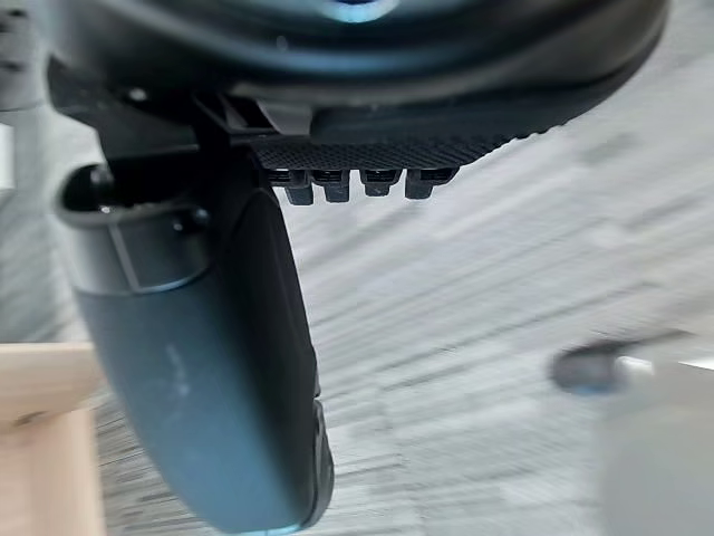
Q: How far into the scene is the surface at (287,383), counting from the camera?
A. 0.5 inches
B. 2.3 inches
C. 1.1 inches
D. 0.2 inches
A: B
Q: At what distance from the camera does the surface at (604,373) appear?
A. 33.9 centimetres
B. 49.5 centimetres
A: B
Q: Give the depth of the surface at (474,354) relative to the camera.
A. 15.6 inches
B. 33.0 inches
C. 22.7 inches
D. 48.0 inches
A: C
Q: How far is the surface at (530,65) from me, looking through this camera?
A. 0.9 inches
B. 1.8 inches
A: B
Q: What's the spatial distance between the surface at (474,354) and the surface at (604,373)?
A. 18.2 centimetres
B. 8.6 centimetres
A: A
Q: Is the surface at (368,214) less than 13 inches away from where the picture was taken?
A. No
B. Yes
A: A
